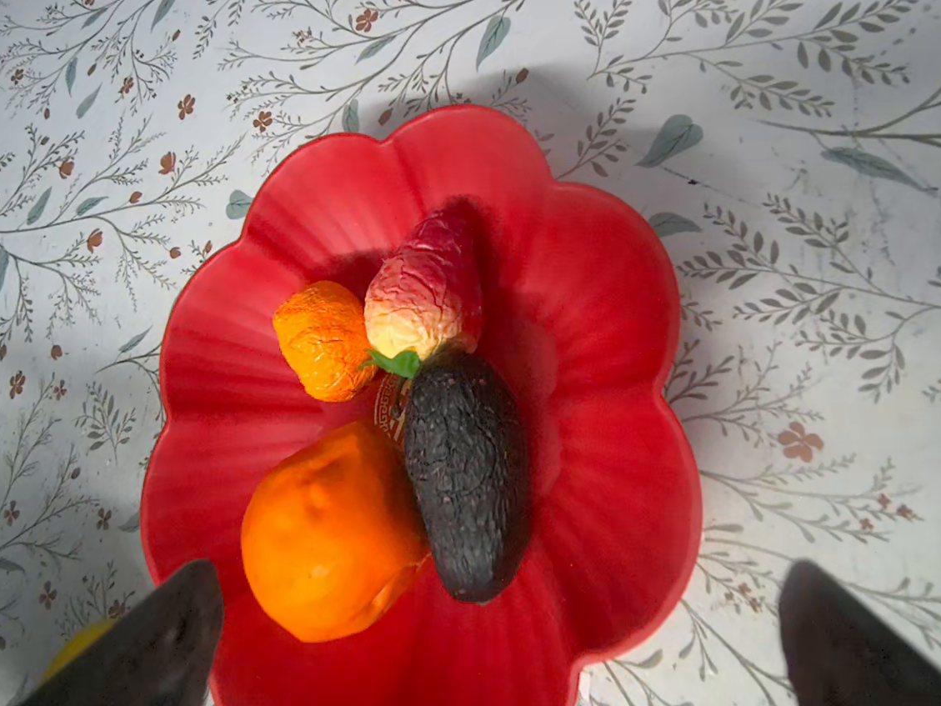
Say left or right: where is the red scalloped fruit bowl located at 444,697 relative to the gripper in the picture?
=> left
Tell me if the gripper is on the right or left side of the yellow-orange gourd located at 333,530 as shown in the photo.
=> right
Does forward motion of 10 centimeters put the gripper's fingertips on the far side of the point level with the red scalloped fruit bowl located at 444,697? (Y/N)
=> Y
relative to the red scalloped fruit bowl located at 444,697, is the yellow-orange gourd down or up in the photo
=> up
